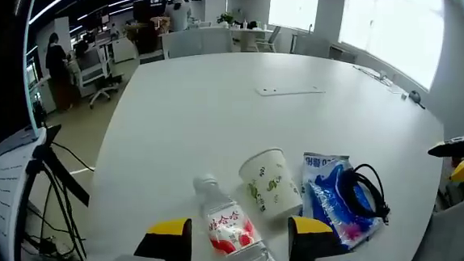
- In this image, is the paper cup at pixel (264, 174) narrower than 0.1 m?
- yes
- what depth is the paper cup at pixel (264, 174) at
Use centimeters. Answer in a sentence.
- From where the picture was taken, the paper cup at pixel (264, 174) is about 20.3 cm away.
